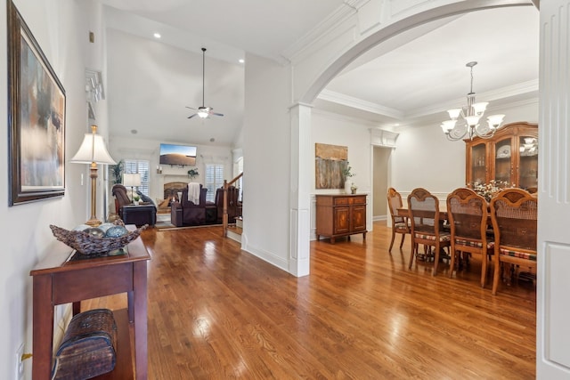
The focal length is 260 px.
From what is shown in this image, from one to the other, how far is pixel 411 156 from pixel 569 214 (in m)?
5.97

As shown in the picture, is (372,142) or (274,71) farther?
(372,142)

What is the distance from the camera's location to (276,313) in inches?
90.8

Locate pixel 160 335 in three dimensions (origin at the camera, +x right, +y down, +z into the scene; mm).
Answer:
(-953, 1120, 1961)

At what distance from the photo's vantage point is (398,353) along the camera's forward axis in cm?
176

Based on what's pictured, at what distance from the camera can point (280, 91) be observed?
365cm

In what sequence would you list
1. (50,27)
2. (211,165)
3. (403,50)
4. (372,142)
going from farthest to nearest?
(211,165)
(372,142)
(403,50)
(50,27)

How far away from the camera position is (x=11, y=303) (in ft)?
3.43

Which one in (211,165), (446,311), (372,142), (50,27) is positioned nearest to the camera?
(50,27)

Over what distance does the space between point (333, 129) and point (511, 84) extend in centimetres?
323

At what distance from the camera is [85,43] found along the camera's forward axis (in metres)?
2.89

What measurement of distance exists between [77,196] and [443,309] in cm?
373

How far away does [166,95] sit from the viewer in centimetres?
864

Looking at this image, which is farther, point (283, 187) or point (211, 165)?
point (211, 165)

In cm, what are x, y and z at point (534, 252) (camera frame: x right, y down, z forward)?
(241, 60, 247)

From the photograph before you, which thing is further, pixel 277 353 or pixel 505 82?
pixel 505 82

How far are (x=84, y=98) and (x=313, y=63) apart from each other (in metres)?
2.65

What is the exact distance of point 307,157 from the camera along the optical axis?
3328mm

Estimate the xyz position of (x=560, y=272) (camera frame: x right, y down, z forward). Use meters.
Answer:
(1.37, 0.41, 1.27)

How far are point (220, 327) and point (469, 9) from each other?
9.88ft

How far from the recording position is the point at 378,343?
187 cm

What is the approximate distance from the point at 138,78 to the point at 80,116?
6.24 m

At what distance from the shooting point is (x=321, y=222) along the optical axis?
5176 mm
